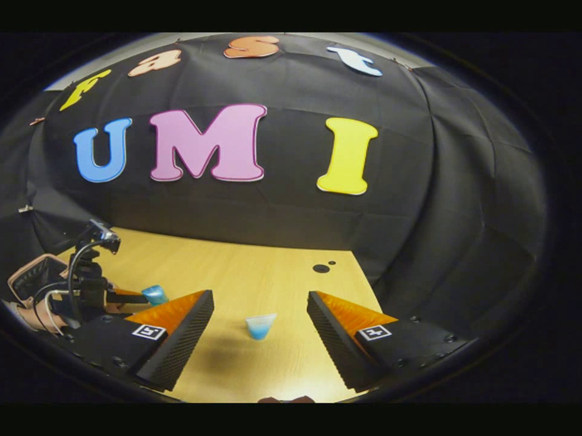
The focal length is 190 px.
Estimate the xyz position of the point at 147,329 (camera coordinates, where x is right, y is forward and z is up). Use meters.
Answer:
(-0.069, 0.051, -0.063)

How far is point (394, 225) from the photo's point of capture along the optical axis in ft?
2.07

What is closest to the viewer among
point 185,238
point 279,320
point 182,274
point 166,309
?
point 166,309

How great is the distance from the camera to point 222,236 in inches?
24.56

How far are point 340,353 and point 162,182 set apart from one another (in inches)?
26.66

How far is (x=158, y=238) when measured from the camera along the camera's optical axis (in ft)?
1.90

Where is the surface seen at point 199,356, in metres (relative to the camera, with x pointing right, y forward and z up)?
(-0.149, 0.199, -0.285)

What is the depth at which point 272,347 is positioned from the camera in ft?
0.85

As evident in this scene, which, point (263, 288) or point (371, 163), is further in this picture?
point (371, 163)

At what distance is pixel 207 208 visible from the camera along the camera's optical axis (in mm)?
567

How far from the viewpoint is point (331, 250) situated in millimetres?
675

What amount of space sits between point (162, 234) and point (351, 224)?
74.0cm

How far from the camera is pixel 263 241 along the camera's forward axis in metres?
0.64

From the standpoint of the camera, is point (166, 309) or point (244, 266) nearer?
point (166, 309)

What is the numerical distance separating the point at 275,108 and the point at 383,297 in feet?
3.12

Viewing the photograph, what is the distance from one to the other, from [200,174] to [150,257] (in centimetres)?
36.3

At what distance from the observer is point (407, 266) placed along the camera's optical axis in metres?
0.63

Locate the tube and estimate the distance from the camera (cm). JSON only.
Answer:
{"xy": [260, 327], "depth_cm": 26.6}
